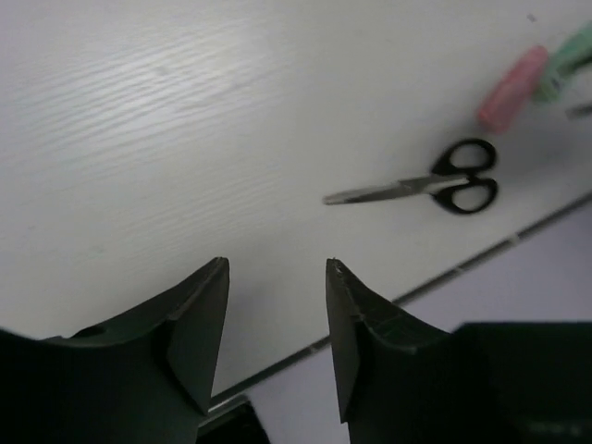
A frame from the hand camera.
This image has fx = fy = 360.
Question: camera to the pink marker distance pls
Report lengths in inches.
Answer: 11.8

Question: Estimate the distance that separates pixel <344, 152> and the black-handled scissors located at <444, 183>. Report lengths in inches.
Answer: 3.7

